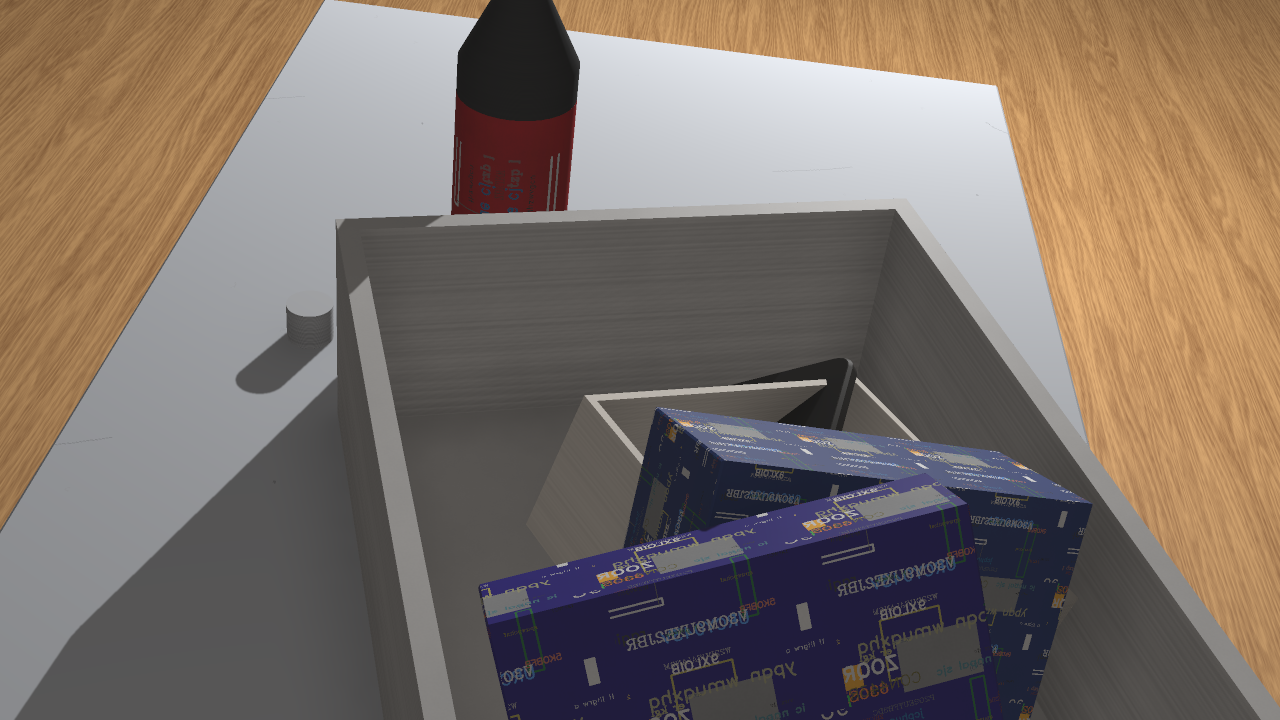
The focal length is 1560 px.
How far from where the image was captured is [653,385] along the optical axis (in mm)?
855

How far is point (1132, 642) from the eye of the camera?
62.9cm

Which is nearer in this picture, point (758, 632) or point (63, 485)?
point (758, 632)

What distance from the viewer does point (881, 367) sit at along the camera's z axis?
2.800ft

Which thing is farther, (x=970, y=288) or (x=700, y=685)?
(x=970, y=288)

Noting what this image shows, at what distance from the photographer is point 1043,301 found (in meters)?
0.993

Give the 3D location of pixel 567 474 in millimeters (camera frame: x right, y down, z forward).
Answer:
(-30, 48, 652)

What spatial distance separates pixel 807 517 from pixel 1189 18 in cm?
291.3

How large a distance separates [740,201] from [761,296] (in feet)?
0.759

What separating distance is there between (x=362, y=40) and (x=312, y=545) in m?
0.563

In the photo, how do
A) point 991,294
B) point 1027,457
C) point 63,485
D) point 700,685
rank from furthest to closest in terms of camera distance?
point 991,294 → point 63,485 → point 1027,457 → point 700,685

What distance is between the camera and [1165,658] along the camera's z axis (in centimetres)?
60.8

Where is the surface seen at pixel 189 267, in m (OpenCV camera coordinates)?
(-0.266, -0.055, 0.924)

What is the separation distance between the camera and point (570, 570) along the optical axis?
1.711 feet

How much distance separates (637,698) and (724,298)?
0.362 m

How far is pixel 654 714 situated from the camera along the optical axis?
1.651ft

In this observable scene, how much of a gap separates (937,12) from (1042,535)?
256.4 centimetres

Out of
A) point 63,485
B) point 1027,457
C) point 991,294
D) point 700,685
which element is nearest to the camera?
point 700,685

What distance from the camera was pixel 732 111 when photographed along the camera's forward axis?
3.820ft

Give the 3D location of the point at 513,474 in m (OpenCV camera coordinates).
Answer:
(-0.065, 0.058, 0.798)

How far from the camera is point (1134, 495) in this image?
1874 millimetres

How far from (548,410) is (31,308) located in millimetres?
1313

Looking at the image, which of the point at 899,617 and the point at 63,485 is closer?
the point at 899,617
